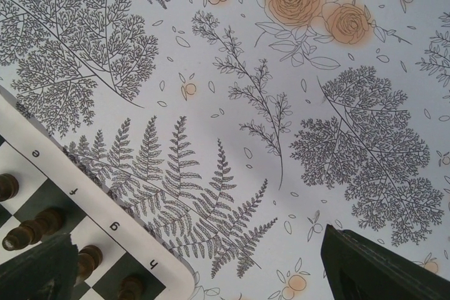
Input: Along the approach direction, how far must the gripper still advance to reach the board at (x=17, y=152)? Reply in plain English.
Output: In the pointing direction, the distance still to close between the jaws and the board is 8.9 centimeters.
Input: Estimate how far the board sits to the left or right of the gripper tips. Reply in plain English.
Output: The lateral shift required before the jaws line up with the board is 12.9 centimeters left.
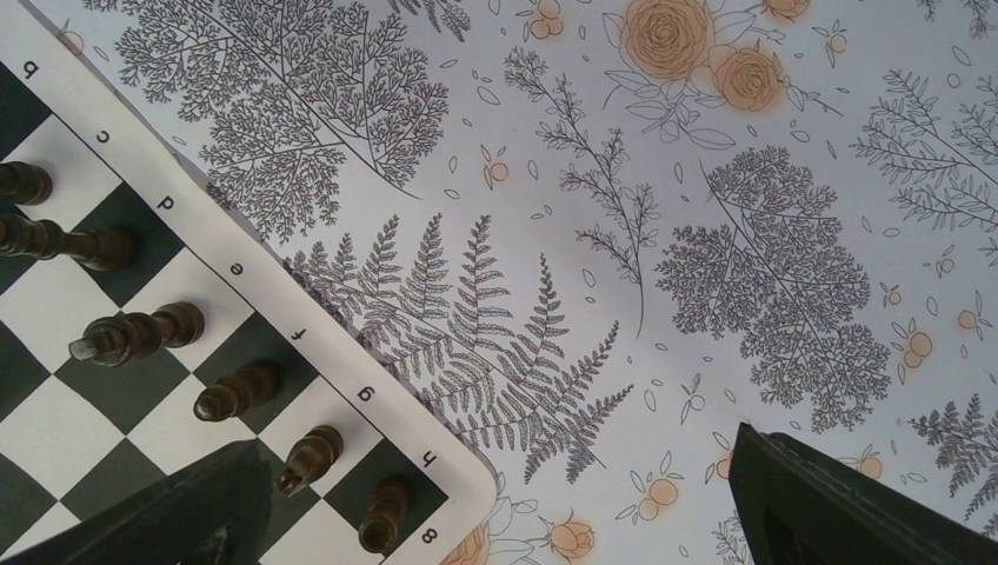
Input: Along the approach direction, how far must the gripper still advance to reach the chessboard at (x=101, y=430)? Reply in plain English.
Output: In the pointing direction, the distance still to close between the jaws and the chessboard is 8.3 centimeters.
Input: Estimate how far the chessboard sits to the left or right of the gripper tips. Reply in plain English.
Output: The lateral shift required before the jaws line up with the chessboard is 16.7 centimeters left.
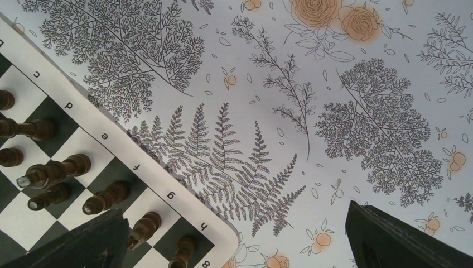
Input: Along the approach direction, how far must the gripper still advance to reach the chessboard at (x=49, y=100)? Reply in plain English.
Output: In the pointing direction, the distance still to close between the jaws and the chessboard is 11.3 centimeters.
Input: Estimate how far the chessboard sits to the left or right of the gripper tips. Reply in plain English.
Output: The lateral shift required before the jaws line up with the chessboard is 16.0 centimeters left.
